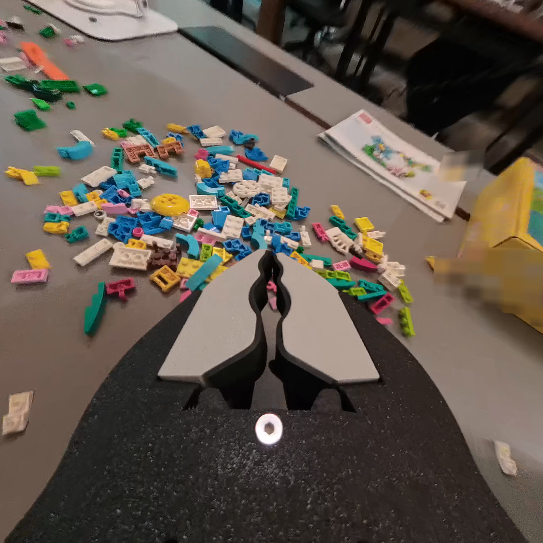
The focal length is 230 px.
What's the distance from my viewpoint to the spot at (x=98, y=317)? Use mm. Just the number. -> 142
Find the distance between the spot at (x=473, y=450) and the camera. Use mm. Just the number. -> 154
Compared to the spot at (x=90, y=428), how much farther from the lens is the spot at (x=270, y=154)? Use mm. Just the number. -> 224
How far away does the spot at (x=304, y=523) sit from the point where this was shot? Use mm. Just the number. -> 38
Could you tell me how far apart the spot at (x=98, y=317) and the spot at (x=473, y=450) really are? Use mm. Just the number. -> 261
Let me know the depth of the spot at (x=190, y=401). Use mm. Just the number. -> 58
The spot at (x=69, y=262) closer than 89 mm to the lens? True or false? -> False.
